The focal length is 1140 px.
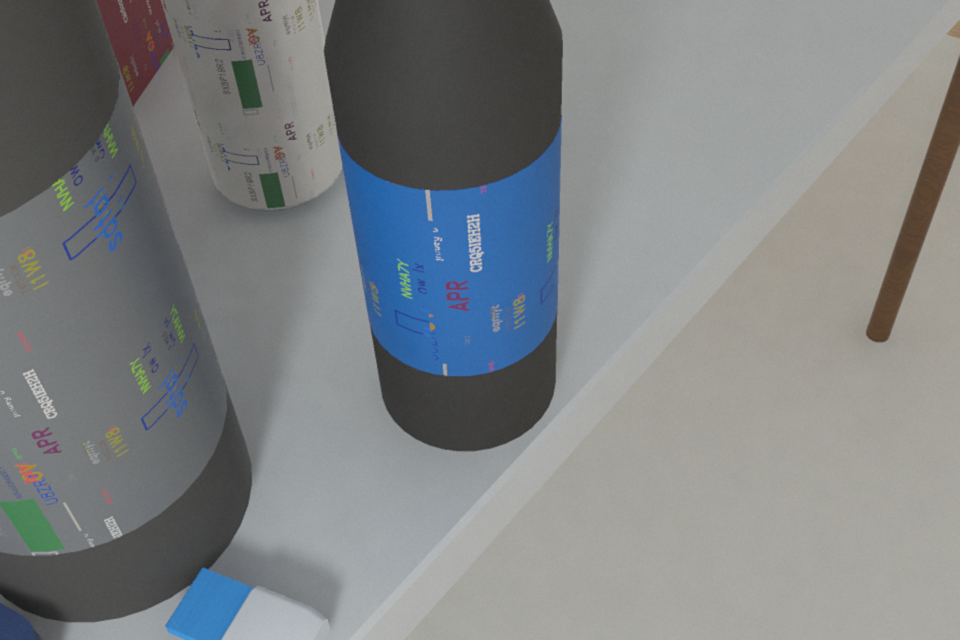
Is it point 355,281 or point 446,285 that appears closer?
point 446,285

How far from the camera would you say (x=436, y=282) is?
31.0 cm

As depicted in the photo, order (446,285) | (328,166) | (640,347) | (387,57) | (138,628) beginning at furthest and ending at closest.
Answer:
(328,166) > (640,347) > (138,628) > (446,285) > (387,57)

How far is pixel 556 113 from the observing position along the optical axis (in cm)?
29.0

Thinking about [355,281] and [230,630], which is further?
[355,281]

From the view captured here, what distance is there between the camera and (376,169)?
286mm

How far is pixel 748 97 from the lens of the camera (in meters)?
0.483

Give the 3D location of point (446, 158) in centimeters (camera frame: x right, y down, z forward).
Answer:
(-0.8, -3.9, 27.6)

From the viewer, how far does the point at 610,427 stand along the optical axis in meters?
1.311

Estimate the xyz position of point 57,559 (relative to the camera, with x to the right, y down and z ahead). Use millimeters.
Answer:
(-114, 65, 308)

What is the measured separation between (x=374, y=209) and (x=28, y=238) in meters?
0.093

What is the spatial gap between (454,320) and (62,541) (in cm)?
12.0

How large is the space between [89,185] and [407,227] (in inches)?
3.34

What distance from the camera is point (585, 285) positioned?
416 mm

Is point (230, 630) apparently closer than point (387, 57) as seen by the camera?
No

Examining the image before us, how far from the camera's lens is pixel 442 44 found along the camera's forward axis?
0.258 metres

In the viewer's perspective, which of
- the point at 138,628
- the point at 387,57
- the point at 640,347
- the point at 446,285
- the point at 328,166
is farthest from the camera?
the point at 328,166

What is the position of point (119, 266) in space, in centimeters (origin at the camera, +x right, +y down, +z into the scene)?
(-8.2, -1.2, 25.8)

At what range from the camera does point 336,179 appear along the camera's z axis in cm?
45.9

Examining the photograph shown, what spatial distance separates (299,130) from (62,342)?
7.24 inches

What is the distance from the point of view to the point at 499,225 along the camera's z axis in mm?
297

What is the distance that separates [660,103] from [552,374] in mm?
164

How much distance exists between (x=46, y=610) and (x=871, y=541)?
1035 mm
